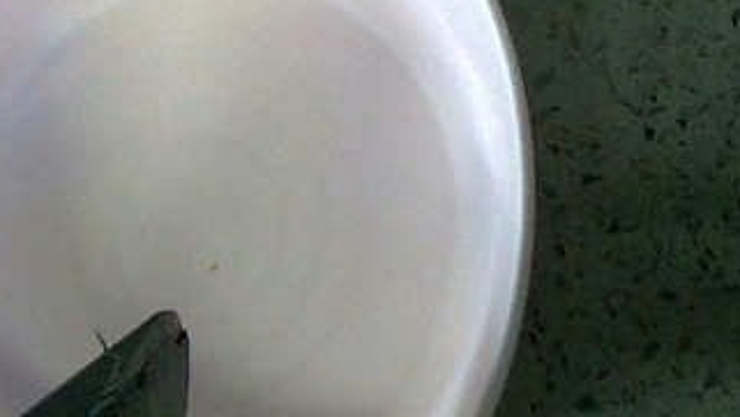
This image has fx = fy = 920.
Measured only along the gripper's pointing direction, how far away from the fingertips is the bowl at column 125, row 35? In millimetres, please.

66

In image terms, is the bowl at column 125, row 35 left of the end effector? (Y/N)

Y

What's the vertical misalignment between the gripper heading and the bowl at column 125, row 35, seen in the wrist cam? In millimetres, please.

7 up

